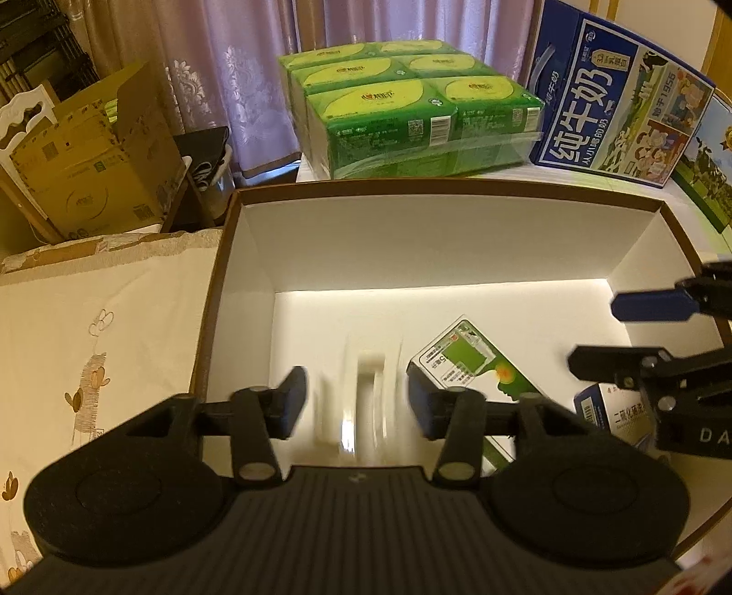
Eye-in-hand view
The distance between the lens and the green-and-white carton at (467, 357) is 22.1 centimetres.
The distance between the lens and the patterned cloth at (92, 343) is 53.3 centimetres.
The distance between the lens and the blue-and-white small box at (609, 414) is 18.6 centimetres.
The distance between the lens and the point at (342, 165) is 28.4 centimetres.
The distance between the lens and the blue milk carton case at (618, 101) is 27.9 centimetres.
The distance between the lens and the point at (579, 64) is 25.2 centimetres.
